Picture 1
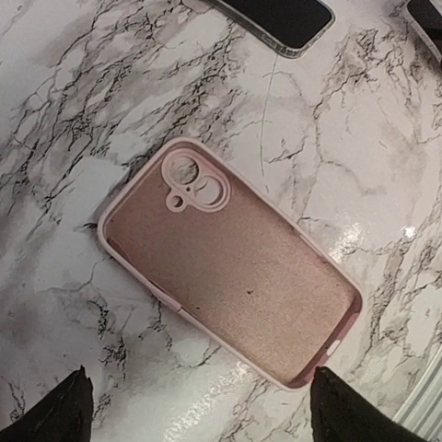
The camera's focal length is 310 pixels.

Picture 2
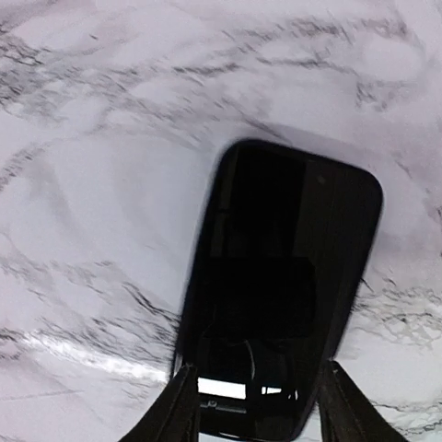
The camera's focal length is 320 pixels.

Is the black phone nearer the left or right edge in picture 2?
right
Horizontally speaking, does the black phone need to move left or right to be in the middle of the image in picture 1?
left
